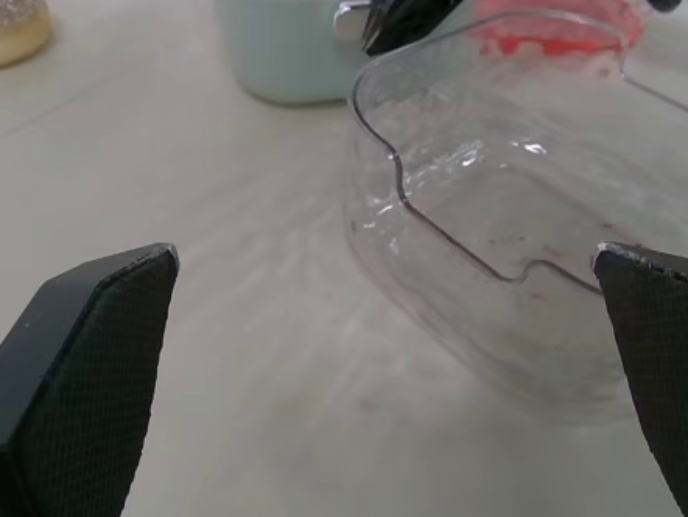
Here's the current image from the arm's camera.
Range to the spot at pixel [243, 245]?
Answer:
25.9 cm
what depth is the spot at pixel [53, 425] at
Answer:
6.1 cm
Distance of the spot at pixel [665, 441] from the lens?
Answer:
8.5 cm
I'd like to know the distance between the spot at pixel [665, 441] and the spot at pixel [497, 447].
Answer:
12.9 cm
